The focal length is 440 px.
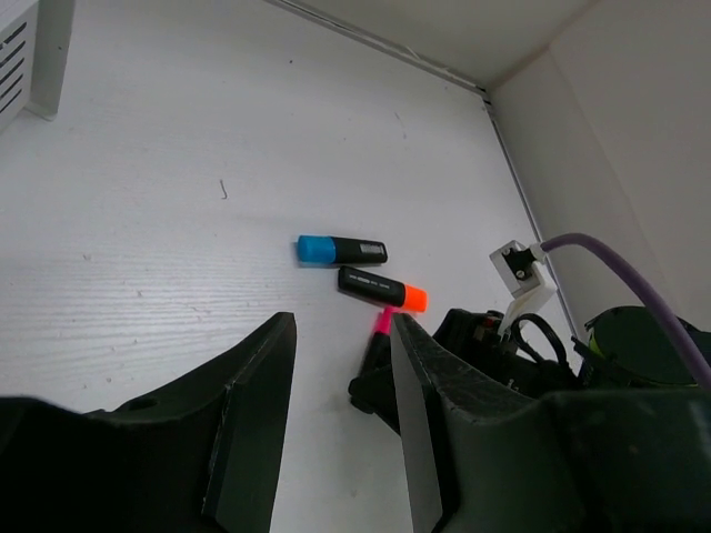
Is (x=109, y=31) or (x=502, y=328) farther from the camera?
(x=109, y=31)

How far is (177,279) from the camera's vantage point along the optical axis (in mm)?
325

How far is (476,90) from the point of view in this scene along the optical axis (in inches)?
31.76

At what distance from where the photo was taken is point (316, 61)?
20.92 inches

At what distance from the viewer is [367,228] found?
1.559ft

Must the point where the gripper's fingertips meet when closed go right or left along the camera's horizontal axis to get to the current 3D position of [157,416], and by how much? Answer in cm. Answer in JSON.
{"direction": "left", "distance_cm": 2.2}

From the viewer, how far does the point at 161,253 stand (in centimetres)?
32.5

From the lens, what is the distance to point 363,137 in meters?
0.532

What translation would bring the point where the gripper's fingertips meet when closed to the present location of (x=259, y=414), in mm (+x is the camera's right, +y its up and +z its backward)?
(-16, -16, 52)

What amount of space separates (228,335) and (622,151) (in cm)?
67.4

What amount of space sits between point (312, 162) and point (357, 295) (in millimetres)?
151

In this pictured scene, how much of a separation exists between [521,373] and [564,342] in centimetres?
40.5

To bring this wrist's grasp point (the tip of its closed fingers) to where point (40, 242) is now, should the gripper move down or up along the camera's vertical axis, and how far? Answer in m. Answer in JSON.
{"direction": "up", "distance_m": 0.036}

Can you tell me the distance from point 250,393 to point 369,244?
0.362m

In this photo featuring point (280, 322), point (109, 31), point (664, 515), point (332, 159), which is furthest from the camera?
point (332, 159)

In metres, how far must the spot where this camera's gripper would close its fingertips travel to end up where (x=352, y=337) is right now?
0.261

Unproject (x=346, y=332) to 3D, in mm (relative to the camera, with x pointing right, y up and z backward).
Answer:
(-12, -55, -404)

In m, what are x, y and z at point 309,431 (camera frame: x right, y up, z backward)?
(-0.039, -0.126, -0.344)

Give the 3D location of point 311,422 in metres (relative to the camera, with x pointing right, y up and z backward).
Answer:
(-0.038, -0.120, -0.348)

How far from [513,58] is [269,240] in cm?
65.6

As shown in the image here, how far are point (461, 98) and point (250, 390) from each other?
758 millimetres

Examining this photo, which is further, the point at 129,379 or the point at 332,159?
the point at 332,159

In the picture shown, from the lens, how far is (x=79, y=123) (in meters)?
0.323

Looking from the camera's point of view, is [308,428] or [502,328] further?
[308,428]

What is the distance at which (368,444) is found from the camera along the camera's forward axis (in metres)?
0.373

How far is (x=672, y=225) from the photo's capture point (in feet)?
2.088

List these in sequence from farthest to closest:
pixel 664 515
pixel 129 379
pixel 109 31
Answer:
pixel 109 31
pixel 129 379
pixel 664 515
